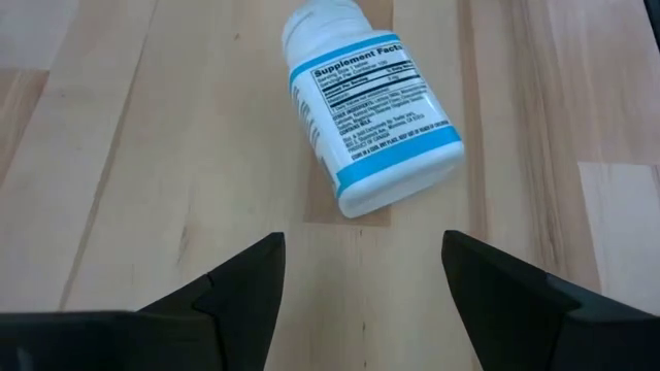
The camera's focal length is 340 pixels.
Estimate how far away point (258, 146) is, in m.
0.157
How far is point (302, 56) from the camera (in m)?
0.129
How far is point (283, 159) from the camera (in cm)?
15.5
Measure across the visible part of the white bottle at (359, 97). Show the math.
Real size ~ 4.6 cm
Opposite edges: (303, 123), (418, 71)
Size in pixels = sqrt((418 - 303)**2 + (123 - 71)**2) = 126 px
